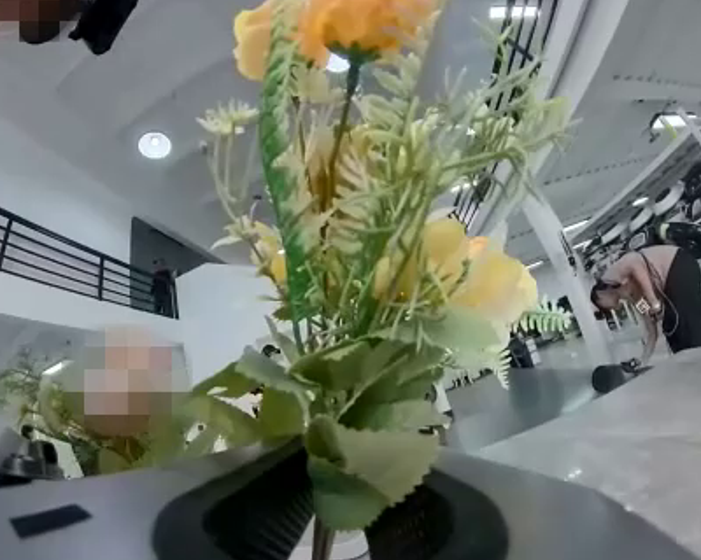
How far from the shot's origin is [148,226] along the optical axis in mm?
4052

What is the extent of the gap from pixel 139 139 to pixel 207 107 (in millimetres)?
1200

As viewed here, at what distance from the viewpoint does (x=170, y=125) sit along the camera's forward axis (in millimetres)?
3325

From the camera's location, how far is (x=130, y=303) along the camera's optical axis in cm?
312.5

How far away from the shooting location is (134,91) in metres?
2.673

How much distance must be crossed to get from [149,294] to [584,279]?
18.661ft

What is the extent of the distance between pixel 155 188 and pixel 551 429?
5557 millimetres

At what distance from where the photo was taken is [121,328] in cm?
276.3

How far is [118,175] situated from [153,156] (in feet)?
2.978

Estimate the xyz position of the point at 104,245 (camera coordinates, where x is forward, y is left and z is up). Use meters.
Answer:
(3.023, 3.596, 0.565)

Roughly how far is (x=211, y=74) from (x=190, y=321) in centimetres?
371.4

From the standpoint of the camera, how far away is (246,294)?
364.8 centimetres

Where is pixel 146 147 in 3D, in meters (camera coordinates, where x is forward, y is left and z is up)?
(3.115, 2.973, 2.006)

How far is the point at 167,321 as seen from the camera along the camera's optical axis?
3.558 meters

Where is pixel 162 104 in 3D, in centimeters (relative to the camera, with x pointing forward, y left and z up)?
(301.4, 271.9, 264.1)

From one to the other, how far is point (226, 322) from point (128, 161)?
124.86 inches

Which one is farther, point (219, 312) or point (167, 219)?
point (167, 219)

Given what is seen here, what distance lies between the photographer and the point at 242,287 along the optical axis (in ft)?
12.123

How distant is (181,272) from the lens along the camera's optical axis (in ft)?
14.444
